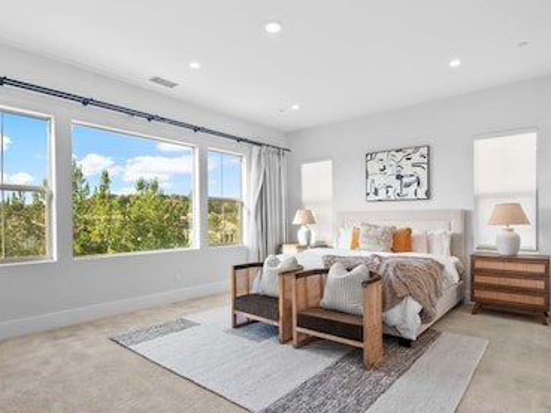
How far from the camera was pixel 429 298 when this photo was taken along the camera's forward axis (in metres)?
3.10

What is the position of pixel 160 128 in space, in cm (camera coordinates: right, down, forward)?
(-146, -98, 472)

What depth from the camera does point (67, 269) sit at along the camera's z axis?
3.87 m

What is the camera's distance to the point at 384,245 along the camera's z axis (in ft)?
15.6

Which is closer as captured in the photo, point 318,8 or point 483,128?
point 318,8

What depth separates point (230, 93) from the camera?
467cm

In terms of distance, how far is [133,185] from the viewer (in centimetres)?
464

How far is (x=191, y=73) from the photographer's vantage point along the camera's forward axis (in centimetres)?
404

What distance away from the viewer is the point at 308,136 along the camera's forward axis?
252 inches

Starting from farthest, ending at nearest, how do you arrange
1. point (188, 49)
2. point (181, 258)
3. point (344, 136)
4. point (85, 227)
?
point (344, 136) > point (181, 258) > point (85, 227) > point (188, 49)

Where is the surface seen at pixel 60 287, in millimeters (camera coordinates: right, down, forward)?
(-2211, 837, 3808)

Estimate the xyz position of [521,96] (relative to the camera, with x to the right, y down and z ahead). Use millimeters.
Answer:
(2908, -1295, 4293)

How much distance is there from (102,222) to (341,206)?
3477mm

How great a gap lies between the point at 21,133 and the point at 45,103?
375mm

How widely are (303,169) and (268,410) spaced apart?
4800mm

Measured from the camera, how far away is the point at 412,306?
117 inches

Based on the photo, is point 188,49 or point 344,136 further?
point 344,136

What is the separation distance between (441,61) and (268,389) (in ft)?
11.3

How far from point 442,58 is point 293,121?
2708mm

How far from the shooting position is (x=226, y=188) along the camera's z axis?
5742mm

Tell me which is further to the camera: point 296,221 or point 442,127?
point 296,221

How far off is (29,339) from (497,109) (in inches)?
222

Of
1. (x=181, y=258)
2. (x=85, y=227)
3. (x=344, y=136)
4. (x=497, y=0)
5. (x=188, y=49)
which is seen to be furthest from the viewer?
(x=344, y=136)
